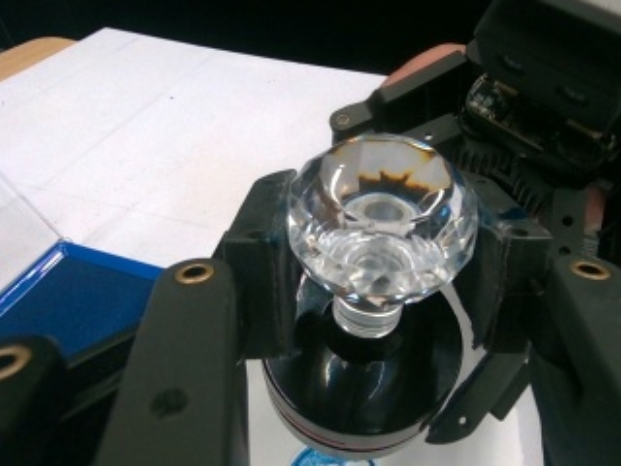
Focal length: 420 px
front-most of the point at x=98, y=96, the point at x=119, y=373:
point at x=119, y=373
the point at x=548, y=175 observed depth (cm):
13.1
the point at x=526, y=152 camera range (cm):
12.9
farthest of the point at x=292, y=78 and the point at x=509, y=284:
point at x=292, y=78
